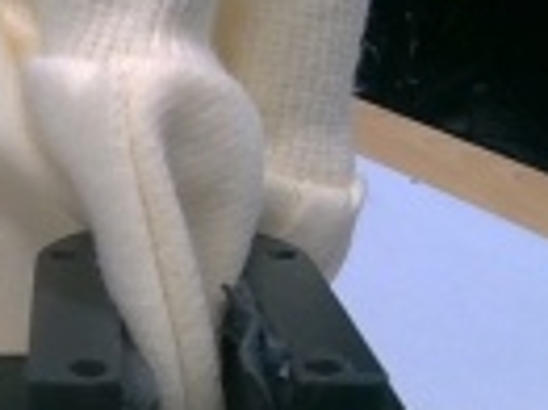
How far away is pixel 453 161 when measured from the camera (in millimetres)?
482

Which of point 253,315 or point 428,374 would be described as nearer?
point 253,315

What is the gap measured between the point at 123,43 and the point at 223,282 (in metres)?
0.026

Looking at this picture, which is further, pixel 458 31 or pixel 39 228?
pixel 458 31

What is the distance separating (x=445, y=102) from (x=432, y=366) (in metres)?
1.826

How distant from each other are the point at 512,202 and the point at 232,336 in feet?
1.254

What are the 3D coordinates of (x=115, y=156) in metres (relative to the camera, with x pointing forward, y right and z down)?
(0.084, -0.015, -0.005)

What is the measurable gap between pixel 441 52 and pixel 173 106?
6.646 feet

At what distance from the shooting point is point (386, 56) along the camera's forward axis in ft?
6.458

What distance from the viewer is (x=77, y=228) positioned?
0.095 metres

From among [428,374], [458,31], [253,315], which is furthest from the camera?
[458,31]

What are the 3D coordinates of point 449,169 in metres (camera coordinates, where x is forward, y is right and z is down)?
(0.474, 0.083, -0.017)

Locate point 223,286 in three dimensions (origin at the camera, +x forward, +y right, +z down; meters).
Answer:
(0.093, -0.005, 0.008)

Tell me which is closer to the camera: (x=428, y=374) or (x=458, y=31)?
(x=428, y=374)

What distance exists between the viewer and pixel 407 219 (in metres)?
0.383

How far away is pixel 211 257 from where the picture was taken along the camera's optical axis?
9.4cm

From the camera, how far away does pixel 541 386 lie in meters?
0.305

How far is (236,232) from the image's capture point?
0.095 m

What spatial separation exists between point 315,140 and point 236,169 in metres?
0.030

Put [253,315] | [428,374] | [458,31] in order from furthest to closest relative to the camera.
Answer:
[458,31]
[428,374]
[253,315]

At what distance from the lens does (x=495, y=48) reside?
1957mm

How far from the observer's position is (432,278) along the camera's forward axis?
348mm

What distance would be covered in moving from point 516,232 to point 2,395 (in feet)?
1.099
